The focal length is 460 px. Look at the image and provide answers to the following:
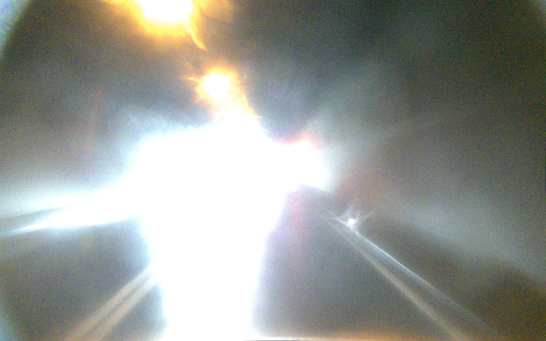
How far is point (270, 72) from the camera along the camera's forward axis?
20.3 meters

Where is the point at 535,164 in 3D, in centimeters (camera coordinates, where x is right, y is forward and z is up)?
(339, 603, 5)

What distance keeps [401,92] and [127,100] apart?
13.8 m

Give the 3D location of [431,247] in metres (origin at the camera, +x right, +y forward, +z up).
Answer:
(2.71, 8.09, -1.34)

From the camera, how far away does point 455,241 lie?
8102mm

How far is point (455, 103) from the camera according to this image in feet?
28.2

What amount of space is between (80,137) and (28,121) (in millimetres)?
4412

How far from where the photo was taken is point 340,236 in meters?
10.8

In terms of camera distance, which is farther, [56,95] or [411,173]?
[56,95]

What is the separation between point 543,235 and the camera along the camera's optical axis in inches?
225

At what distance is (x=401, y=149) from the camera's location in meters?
12.3

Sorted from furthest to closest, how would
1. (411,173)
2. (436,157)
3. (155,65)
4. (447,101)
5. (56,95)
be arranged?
(155,65), (56,95), (411,173), (436,157), (447,101)

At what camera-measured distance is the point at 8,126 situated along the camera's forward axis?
1215 centimetres

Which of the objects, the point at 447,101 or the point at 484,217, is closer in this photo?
the point at 484,217

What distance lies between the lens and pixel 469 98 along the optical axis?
8.04 metres

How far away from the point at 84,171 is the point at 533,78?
15.4 metres

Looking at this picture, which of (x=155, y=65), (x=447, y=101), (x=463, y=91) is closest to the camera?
(x=463, y=91)

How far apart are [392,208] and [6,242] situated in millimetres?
9095

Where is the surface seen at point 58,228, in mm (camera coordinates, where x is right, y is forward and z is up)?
(-5450, 11425, -1442)

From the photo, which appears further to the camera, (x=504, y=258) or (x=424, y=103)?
(x=424, y=103)

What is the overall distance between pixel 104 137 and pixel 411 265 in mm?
15914

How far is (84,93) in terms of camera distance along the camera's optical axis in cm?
1640

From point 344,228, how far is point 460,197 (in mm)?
3731
